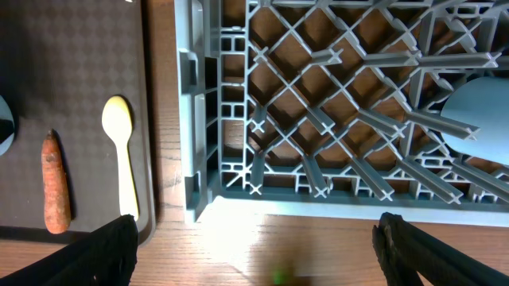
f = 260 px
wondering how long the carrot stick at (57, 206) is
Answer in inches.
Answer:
It comes to about 5.0 inches.
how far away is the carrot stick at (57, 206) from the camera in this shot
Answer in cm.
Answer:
I'd say 31.0 centimeters.
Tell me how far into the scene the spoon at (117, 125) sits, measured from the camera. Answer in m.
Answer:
I'd estimate 0.294 meters.
